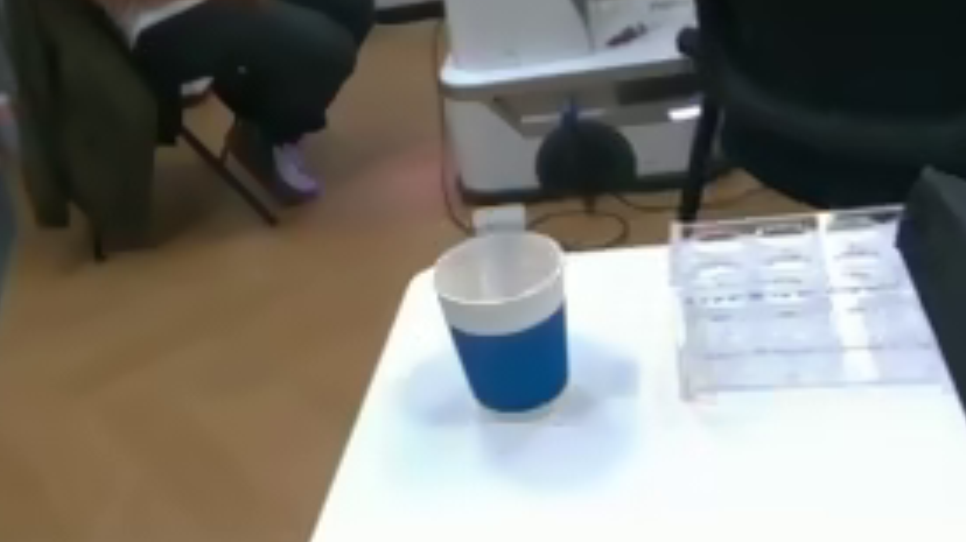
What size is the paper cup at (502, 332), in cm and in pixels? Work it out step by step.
Real size: about 10.3 cm
Endpoints: (499, 235), (505, 410)
Apparent size = sqrt((505 - 499)^2 + (410 - 235)^2) = 175 px
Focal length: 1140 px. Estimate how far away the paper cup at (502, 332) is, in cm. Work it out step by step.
Distance from the camera = focal length * real size / apparent size = 1140 * 10.3 / 175 = 67.1 cm
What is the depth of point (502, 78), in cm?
230.6
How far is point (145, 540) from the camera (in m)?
1.77
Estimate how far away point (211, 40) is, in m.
2.40
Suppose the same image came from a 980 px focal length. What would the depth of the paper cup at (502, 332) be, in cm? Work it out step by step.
Distance from the camera = focal length * real size / apparent size = 980 * 10.3 / 175 = 57.7 cm
